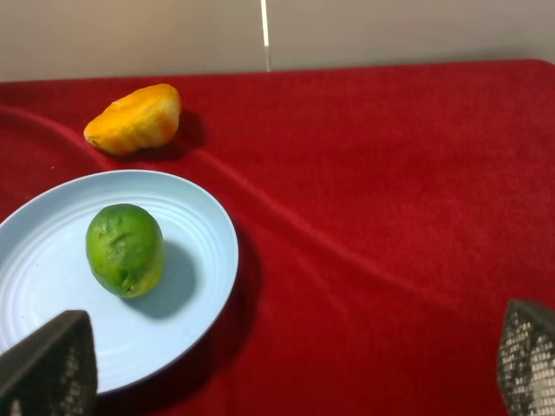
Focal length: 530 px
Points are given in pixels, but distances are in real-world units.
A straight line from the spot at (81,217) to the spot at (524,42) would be fifty-nine centimetres long.
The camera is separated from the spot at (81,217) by fifty centimetres.
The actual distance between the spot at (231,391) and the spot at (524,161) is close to thirty-seven centimetres.
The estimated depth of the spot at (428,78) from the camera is sixty-five centimetres.
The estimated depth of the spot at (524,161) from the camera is fifty-four centimetres.
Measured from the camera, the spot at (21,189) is fifty-four centimetres away.
